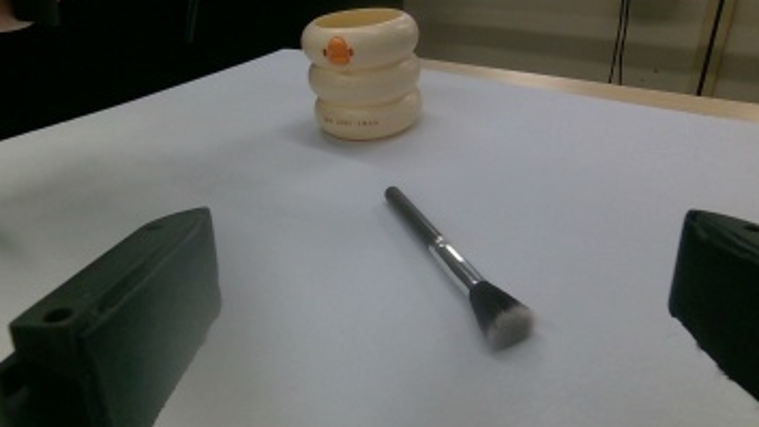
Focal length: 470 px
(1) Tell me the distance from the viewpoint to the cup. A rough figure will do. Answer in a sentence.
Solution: The cup appears at a camera distance of 38 cm.
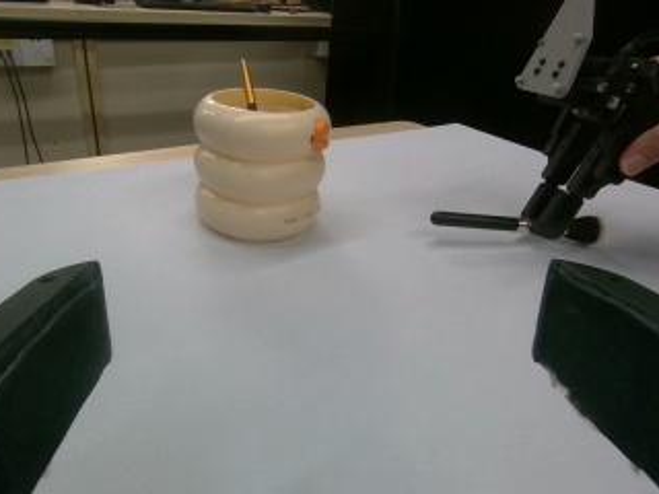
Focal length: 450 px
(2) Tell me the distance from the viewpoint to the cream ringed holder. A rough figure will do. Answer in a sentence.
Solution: The cream ringed holder appears at a camera distance of 31 cm.
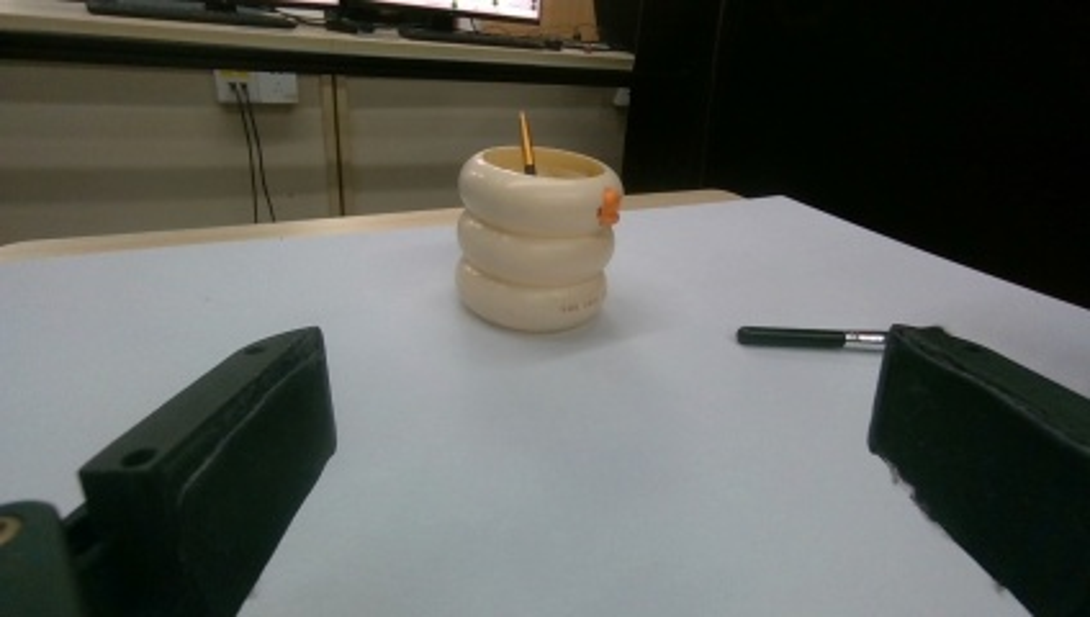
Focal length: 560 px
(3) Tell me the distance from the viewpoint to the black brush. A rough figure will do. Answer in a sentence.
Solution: The black brush appears at a camera distance of 37 cm.
